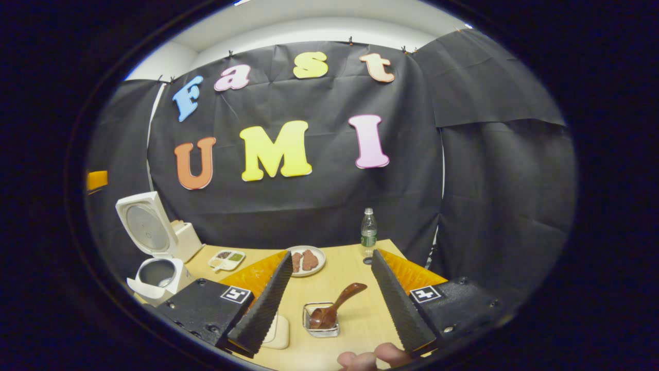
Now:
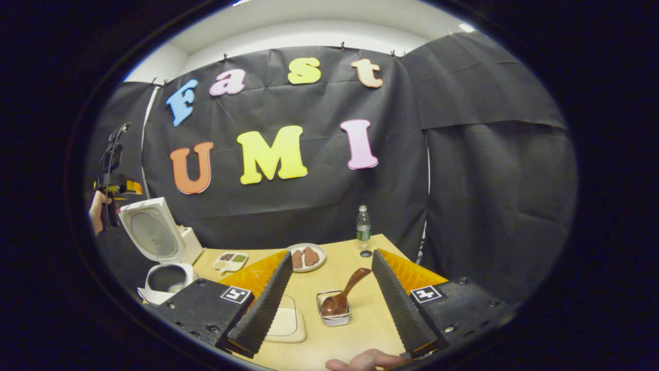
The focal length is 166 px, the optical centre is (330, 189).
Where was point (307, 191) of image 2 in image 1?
[311, 190]
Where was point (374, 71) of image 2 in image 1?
[384, 65]
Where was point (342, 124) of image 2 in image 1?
[350, 120]
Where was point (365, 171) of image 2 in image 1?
[374, 171]
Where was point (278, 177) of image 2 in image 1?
[280, 175]
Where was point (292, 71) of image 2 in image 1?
[297, 65]
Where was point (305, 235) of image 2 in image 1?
[307, 237]
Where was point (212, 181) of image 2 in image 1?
[213, 177]
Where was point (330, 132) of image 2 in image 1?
[338, 128]
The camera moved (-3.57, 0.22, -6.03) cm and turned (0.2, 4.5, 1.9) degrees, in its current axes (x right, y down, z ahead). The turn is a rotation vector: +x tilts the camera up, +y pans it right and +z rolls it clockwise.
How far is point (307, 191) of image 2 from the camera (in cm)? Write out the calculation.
Same point in image 1: (311, 190)
Lens distortion: small
Corrected for the turn = (311, 190) rotated by (-0.2, -4.5, -1.9) degrees = (298, 191)
Shift in x = 298 - 307 = -9 px, too small to triangulate
Estimated depth ~ 83.3 cm
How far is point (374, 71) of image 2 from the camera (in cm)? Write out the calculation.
Same point in image 1: (384, 65)
Lens distortion: too large to triangulate
Estimated depth ~ 85.3 cm
